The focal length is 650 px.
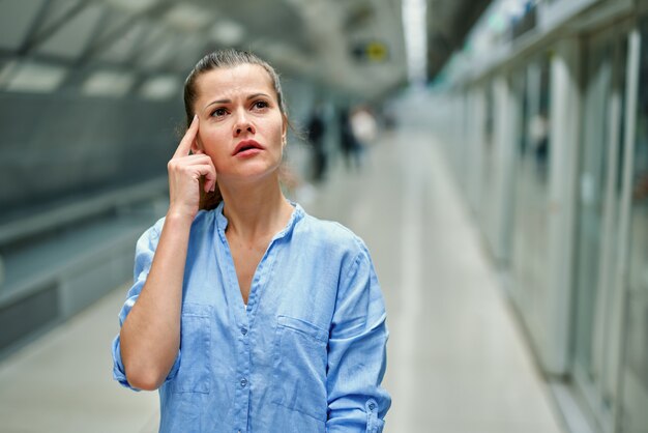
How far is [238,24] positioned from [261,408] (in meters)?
4.84

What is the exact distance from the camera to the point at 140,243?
1.44 m

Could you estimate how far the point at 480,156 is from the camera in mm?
11234

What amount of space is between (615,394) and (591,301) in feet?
4.27

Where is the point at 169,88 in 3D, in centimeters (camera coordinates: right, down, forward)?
(-109, -90, 458)

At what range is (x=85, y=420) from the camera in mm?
2154

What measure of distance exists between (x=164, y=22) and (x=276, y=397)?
429cm

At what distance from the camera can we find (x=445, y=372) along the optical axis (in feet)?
15.6

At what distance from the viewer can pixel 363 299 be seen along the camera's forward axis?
4.67 ft

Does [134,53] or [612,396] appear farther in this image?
[134,53]

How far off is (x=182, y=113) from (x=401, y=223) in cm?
924

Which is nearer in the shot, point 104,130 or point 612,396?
point 612,396

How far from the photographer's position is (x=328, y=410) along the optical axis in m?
1.41

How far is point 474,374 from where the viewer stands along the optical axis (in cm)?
472

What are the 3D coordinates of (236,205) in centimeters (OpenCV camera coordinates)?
(-20, -2, 145)

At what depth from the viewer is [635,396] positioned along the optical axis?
3.51 meters

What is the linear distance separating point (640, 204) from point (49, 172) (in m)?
5.49

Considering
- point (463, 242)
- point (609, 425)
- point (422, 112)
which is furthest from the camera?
point (422, 112)

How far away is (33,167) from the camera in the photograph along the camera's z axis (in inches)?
252

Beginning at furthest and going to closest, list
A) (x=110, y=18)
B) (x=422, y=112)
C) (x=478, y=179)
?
1. (x=422, y=112)
2. (x=478, y=179)
3. (x=110, y=18)

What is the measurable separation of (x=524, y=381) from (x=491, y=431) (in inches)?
36.3

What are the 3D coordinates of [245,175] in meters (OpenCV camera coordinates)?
(-0.16, -0.09, 1.36)

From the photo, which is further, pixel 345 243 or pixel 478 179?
pixel 478 179
